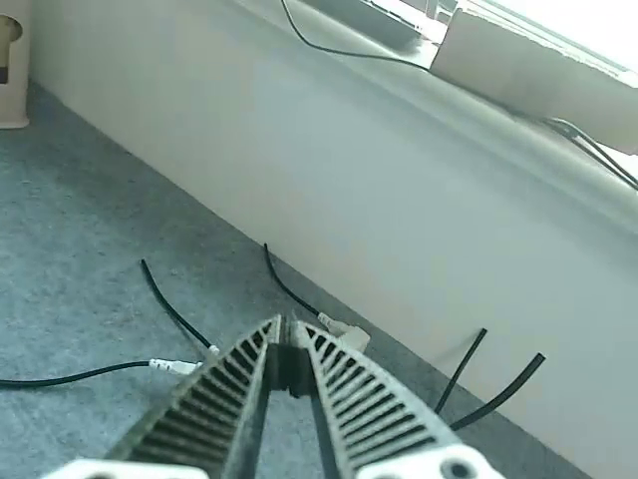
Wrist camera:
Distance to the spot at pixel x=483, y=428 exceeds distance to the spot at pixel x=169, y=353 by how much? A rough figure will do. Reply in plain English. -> Relative to the camera, the spot at pixel x=483, y=428 is deeper than the spot at pixel x=169, y=353 by 8 cm.
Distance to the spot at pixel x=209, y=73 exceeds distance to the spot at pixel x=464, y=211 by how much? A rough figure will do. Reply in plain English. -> Relative to the camera, the spot at pixel x=209, y=73 is deeper than the spot at pixel x=464, y=211 by 7 cm.
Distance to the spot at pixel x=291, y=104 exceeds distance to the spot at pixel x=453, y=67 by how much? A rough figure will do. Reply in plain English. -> Relative to the camera, the spot at pixel x=291, y=104 is deeper than the spot at pixel x=453, y=67 by 10 cm.
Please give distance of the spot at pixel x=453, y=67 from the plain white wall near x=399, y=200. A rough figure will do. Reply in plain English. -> The distance of the spot at pixel x=453, y=67 from the plain white wall near x=399, y=200 is about 13 cm.
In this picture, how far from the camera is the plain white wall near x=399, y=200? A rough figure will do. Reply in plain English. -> Along the camera's viewing axis, the plain white wall near x=399, y=200 is 44 cm out.
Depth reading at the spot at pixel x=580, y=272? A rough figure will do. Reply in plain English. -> From where the picture was taken, the spot at pixel x=580, y=272 is about 39 cm away.
